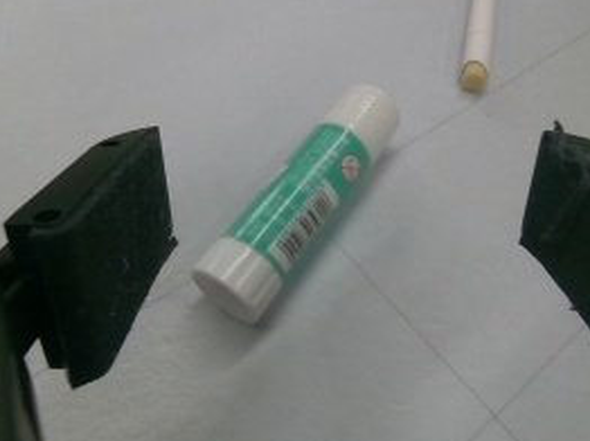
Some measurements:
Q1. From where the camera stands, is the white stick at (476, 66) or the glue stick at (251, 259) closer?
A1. The glue stick

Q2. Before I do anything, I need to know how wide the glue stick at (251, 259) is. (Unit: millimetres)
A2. About 22 mm

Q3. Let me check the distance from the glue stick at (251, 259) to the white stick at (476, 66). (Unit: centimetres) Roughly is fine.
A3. About 14 cm

